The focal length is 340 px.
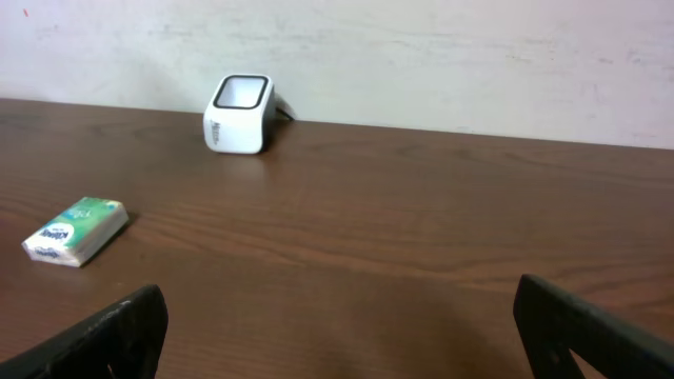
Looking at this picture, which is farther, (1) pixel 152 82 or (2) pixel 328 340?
(1) pixel 152 82

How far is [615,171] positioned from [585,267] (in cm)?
24.4

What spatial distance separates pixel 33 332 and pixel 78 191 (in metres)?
0.213

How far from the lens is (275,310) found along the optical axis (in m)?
0.281

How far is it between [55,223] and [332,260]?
26.8 centimetres

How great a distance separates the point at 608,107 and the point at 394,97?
1.061 feet

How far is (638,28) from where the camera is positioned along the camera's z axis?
457 mm

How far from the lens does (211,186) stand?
43.3 centimetres

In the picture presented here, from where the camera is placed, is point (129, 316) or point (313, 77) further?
point (313, 77)

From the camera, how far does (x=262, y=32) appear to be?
21.43 inches

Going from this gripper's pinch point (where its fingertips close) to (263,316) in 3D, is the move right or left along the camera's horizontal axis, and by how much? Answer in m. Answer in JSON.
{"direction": "left", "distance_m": 0.056}

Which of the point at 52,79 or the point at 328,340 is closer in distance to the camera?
the point at 328,340

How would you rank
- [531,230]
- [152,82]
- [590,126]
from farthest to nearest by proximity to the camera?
[152,82] → [590,126] → [531,230]

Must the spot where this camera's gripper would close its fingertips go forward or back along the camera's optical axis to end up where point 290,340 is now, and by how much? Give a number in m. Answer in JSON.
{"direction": "forward", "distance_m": 0.162}

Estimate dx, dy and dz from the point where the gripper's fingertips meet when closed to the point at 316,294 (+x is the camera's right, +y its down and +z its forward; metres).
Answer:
(-0.015, 0.057, 0.200)

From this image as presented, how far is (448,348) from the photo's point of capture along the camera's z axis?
0.253m

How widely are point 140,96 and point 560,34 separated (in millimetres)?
710

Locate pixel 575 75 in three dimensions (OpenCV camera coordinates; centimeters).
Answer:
(35.7, -16.7, 50.0)

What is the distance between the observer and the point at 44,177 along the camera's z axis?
44.9 cm

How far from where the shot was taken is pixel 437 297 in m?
0.292

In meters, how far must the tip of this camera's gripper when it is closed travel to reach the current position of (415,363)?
0.184

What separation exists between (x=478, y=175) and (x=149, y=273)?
1.335 ft

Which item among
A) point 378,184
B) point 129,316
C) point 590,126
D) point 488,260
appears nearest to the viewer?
point 129,316

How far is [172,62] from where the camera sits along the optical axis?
0.599 m

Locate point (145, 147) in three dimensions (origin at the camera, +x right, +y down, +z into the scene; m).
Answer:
(-0.291, -0.062, 0.525)

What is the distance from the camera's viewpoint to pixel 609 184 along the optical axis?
1.461 ft

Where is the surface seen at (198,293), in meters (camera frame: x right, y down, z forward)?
(-0.117, 0.091, 0.294)
